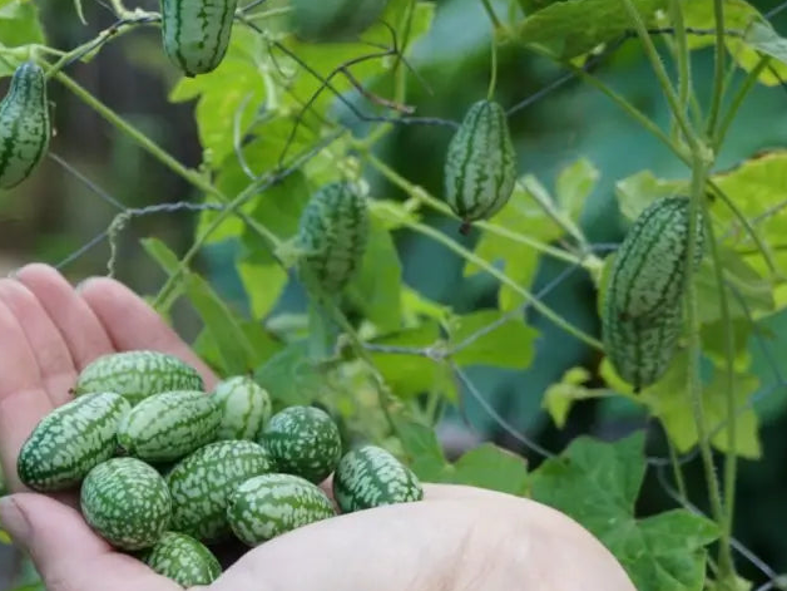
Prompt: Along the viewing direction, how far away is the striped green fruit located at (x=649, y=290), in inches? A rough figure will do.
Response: 22 in

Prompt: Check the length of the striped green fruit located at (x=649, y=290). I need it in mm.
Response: 49 mm

